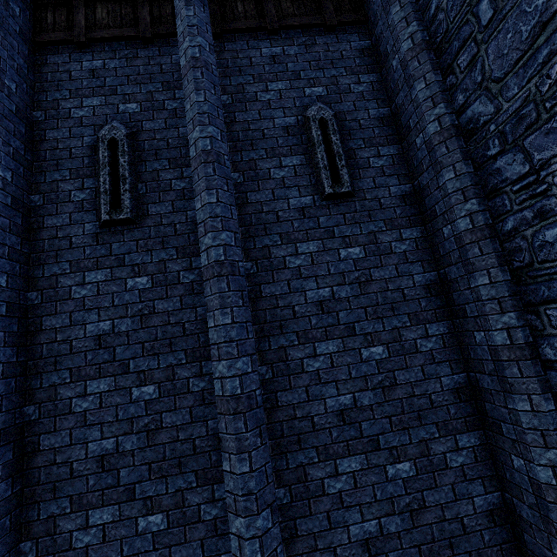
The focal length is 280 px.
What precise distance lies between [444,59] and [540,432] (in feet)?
16.4

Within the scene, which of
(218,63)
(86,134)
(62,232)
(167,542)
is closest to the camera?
(167,542)

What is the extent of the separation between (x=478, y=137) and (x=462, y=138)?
0.23 metres

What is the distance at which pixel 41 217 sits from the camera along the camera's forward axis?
4.14 meters

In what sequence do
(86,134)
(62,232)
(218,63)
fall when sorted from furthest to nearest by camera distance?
(218,63) → (86,134) → (62,232)

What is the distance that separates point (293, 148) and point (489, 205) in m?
2.95

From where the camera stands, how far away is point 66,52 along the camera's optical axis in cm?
480

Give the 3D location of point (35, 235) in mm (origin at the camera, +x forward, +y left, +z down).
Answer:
(4070, 3555, -630)

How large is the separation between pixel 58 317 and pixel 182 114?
3.66 m

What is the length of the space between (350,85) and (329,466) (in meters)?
6.05

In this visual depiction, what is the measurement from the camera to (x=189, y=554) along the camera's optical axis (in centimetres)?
332

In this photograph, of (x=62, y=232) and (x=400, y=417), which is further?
(x=62, y=232)

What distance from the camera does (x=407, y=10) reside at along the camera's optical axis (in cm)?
435

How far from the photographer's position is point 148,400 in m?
3.67

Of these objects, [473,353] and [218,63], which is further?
[218,63]

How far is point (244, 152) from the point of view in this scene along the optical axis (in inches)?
179

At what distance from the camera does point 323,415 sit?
3738 millimetres

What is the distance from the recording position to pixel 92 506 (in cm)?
338

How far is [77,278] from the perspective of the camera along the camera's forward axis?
397cm

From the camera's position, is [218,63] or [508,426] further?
[218,63]

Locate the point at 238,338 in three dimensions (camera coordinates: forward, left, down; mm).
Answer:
(3111, 442, 666)

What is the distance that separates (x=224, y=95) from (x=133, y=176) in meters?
2.10

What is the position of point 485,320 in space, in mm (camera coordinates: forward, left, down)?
(3557, -2640, 539)
